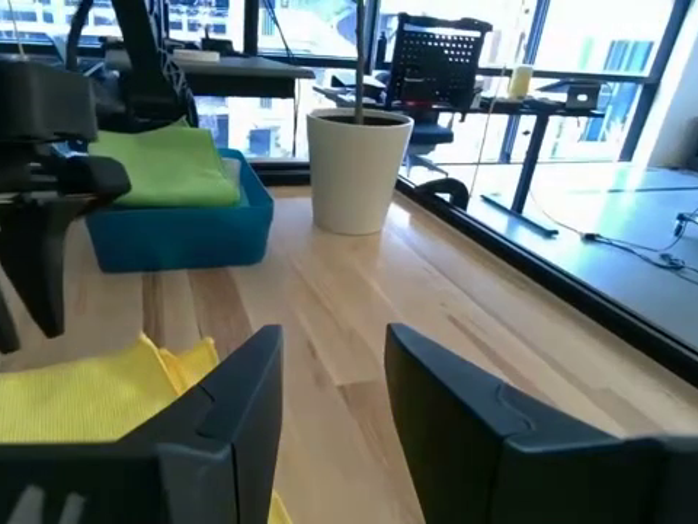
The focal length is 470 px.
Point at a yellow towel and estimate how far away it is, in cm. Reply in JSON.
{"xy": [80, 401], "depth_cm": 29.4}
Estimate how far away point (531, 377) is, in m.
0.36
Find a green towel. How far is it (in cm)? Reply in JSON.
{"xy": [167, 157], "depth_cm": 47.1}
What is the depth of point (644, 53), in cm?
382.3
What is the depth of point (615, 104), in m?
3.93
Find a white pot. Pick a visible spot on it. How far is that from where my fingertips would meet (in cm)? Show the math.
Where the fingertips would meet: pixel (340, 343), depth ~ 10.9 cm
White pot: pixel (355, 152), depth ~ 53.9 cm
Ahead = object depth - fingertip depth = 53.9 - 10.9 = 43.0 cm
Right of the fingertips ~ 5.9 cm
Down from the fingertips ~ -14.5 cm
Distance = sqrt(ahead**2 + right**2 + down**2) = sqrt(43.0**2 + 5.9**2 + (-14.5)**2) = 45.8 cm
